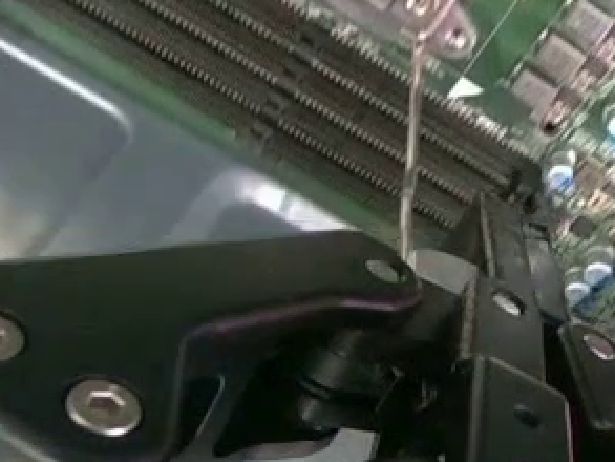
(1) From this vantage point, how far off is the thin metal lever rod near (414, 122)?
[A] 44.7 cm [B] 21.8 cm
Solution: B
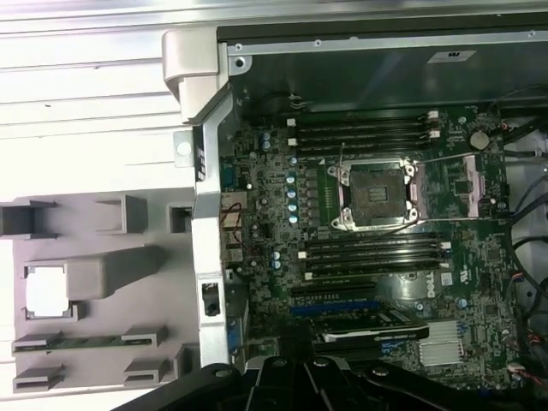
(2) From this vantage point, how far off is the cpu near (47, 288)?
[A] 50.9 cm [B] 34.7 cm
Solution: B
